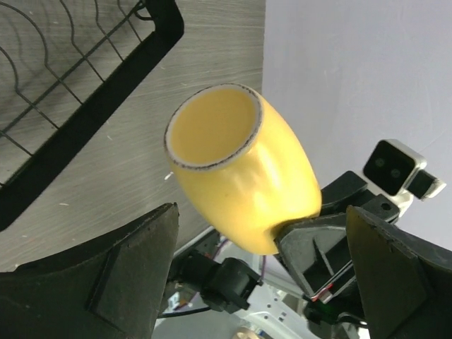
Operator: Which way to the dish rack located at [27, 181] from the tool tip, left or right?
Robot: Left.
Operator: Robot self-check: advance 4 centimetres in gripper direction; still short of the dish rack located at [27, 181]? Yes or no?
Robot: Yes.
Operator: How far should the end effector advance along its axis to be level with the yellow cup located at [238, 159]? Report lengths in cm.
Robot: About 1.5 centimetres.
Operator: left/right distance from the fingertips to the yellow cup located at [238, 159]
Report lengths in cm.
Robot: Left 1.1 centimetres.
